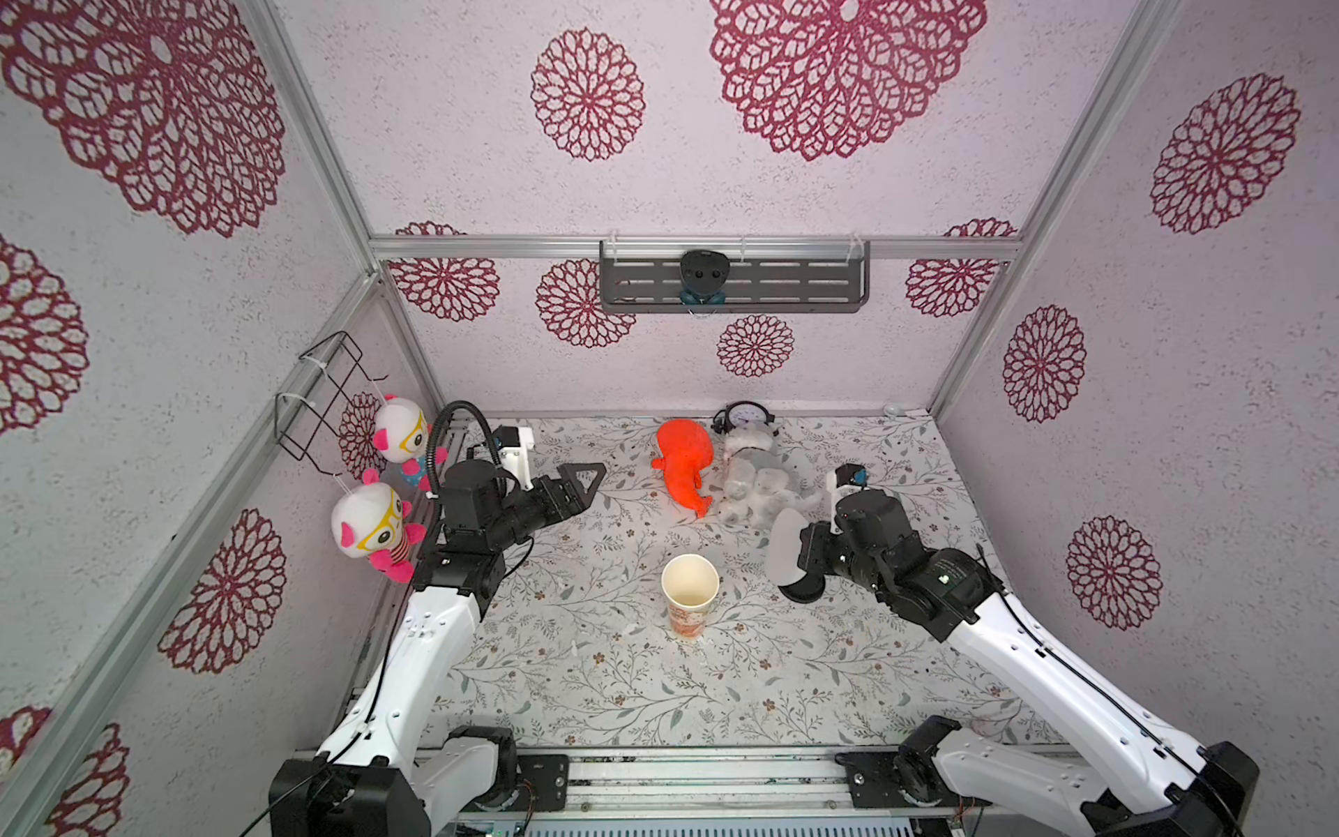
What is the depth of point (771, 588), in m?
0.959
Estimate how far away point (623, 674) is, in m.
0.858
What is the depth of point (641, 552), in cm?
100.6
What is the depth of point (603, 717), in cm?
82.1
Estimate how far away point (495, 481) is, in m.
0.605
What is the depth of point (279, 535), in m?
0.758
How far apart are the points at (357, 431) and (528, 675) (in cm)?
53.7
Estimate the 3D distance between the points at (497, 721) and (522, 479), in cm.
41.1
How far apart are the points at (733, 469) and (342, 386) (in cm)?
68.3
